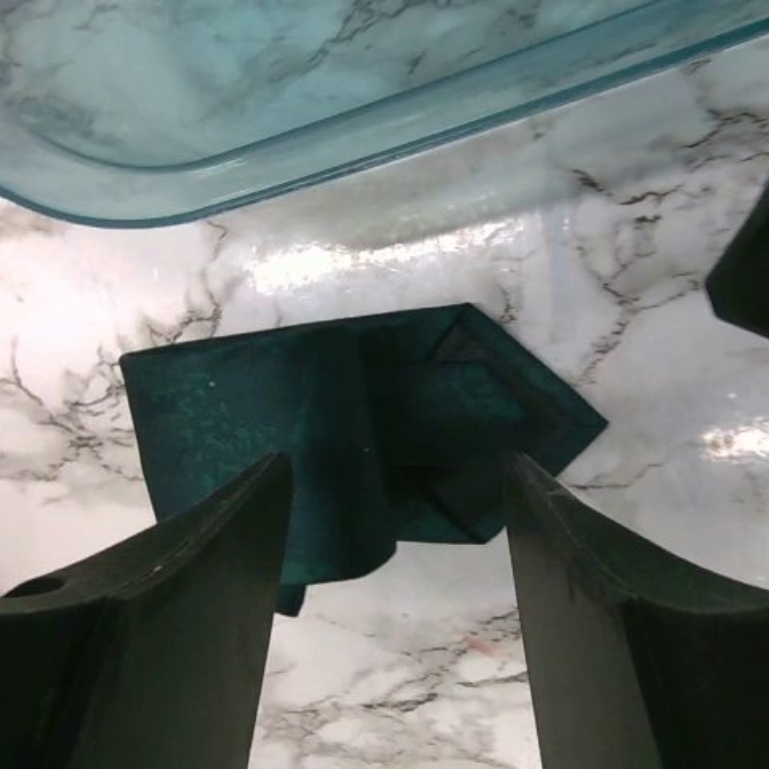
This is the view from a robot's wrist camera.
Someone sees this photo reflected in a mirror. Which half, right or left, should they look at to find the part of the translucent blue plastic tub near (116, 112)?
right

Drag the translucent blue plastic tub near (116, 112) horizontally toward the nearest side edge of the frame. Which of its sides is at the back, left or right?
right

